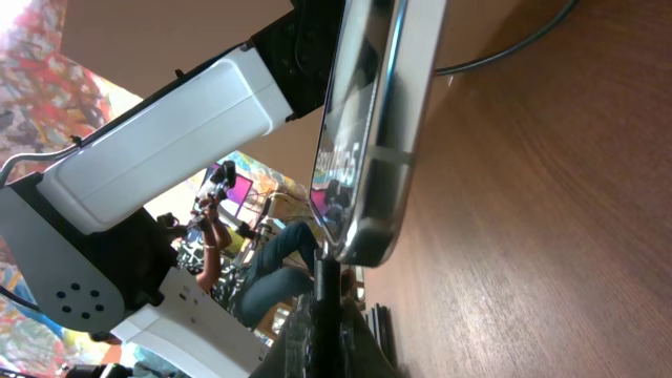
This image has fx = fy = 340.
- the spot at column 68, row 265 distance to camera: 244 millimetres
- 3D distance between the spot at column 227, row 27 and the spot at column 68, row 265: 534 millimetres
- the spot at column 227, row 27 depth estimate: 640 millimetres
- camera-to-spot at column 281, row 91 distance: 221 millimetres
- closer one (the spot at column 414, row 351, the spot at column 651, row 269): the spot at column 651, row 269
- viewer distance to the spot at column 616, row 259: 290 millimetres
